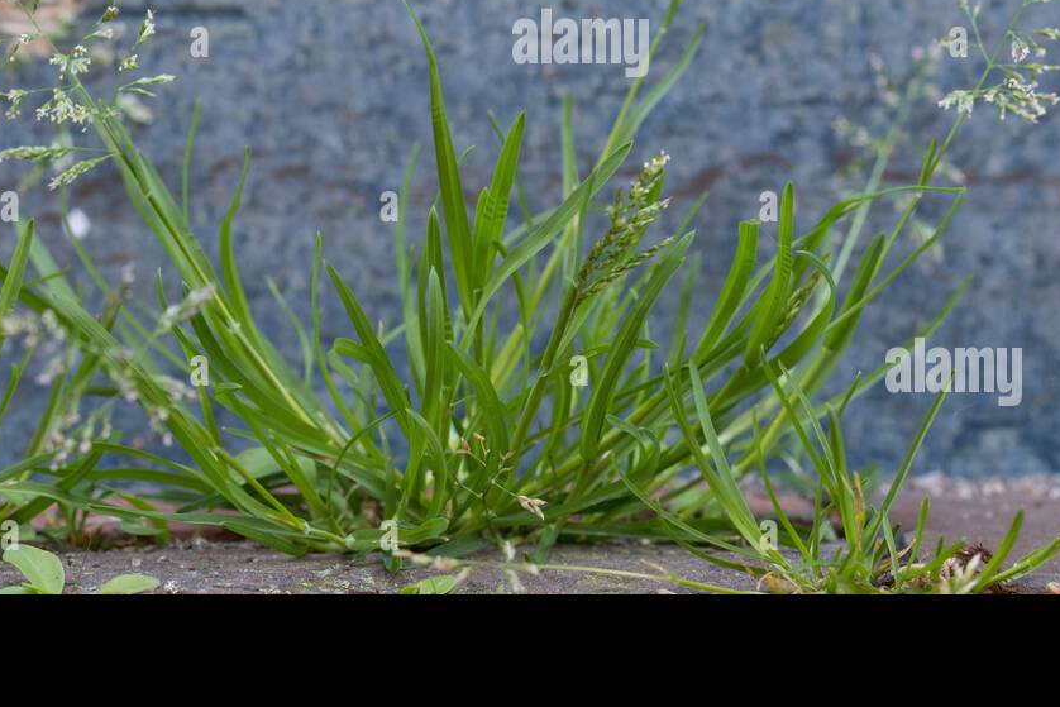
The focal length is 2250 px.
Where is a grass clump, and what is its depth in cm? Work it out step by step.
Position in the image: (493, 319)
Edges: (82, 352), (954, 295)
Span in the image = √((954 − 82)² + (352 − 295)²) = 874 px
Real span ≈ 11.5 cm
Depth = focal length × real span ÷ span in the image = 2250 × 11.5 ÷ 874 = 29.6 cm
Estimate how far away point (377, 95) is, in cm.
38.1
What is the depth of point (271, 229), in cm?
38.0
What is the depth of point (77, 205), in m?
0.38
